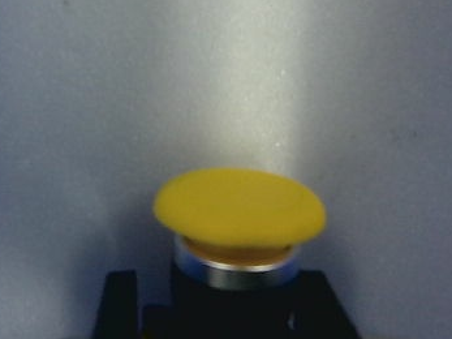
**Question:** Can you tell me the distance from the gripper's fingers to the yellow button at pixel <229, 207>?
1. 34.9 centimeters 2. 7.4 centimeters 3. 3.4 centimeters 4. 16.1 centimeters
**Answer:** 3. 3.4 centimeters

